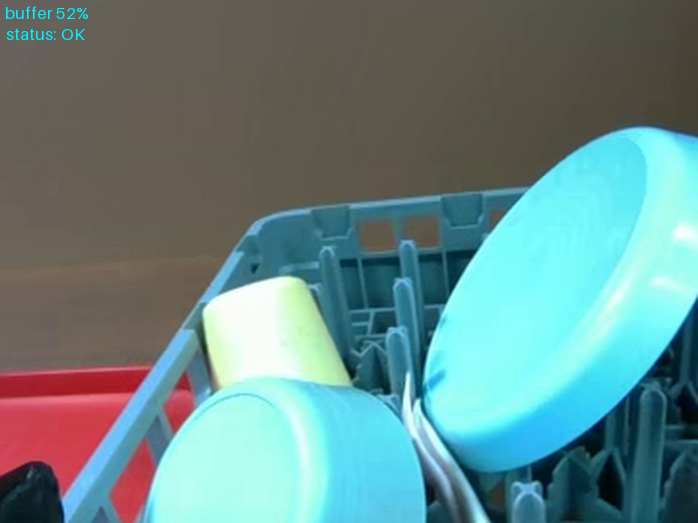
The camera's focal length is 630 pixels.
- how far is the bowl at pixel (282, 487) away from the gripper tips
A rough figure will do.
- Around 12 centimeters
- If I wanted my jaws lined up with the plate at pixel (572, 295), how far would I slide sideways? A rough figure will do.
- Right by 8 centimeters
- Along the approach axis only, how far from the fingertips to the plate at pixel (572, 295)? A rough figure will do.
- Around 15 centimeters
